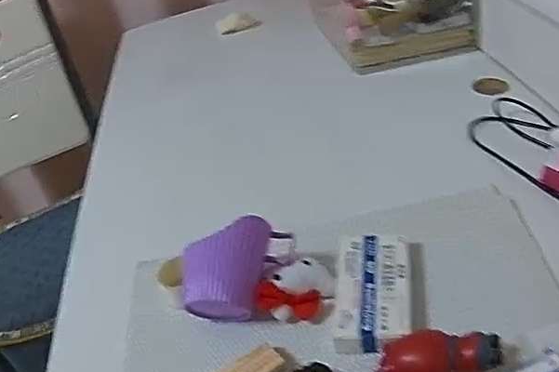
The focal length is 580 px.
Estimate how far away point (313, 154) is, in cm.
62.7
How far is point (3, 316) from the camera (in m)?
1.075
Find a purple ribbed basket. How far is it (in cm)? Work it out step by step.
Position in the image: (223, 264)
Edge pixels: (208, 318), (232, 221)
Size in the image = √((232 − 208)² + (318 − 221)²) = 100 px
True size ≈ 7.7 cm
Depth = focal length × true size / size in the image = 580 × 7.7 / 100 = 44.7 cm
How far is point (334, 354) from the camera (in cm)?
41.0
